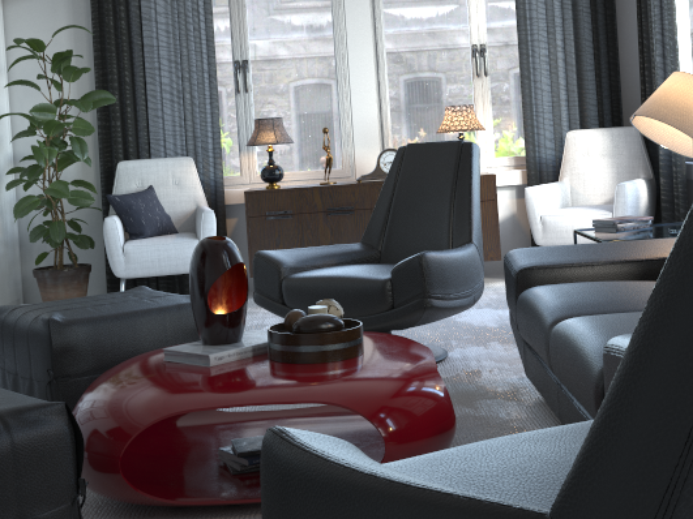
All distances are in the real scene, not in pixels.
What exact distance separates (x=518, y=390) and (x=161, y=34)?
3.74 metres

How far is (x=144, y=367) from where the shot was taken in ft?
9.91

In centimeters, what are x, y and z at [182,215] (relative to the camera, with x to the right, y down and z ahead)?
(-94, -25, 662)

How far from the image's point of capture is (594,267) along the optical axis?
3.71 meters

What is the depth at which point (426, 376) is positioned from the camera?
2826 mm

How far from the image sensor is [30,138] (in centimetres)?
687

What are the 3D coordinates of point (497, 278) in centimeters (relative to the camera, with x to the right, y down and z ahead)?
(87, 11, 669)

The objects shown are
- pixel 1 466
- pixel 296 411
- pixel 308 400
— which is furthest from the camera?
pixel 296 411

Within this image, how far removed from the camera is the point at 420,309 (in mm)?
3961

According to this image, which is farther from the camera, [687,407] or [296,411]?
[296,411]

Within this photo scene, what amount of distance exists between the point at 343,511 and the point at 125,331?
7.48 feet

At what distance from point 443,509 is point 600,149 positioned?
5420mm

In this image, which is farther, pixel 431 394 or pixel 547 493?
pixel 431 394

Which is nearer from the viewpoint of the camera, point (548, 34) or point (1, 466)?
point (1, 466)

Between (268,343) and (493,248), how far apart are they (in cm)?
361

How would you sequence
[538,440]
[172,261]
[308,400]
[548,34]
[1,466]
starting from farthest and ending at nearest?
[548,34] → [172,261] → [308,400] → [1,466] → [538,440]

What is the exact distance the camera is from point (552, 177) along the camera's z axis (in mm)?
6747

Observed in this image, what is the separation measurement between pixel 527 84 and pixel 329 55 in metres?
1.19

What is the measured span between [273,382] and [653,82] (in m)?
4.29

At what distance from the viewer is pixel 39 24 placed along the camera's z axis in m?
6.80

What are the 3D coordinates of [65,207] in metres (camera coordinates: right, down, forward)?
(-1.67, -0.31, 6.91)

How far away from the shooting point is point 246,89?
6.77 meters

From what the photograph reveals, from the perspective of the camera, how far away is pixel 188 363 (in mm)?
2978
